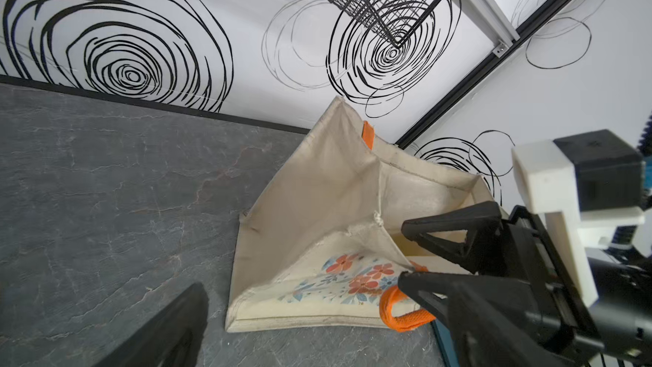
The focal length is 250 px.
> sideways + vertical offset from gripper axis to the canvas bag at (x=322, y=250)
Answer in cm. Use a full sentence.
The gripper should go 0.6 cm to the left and 8.5 cm down.
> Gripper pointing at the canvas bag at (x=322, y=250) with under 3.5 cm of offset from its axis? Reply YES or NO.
NO.
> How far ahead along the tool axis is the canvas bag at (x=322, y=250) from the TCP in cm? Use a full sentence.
Along the gripper's pointing direction, the canvas bag at (x=322, y=250) lies ahead of the fingertips by 9.6 cm.
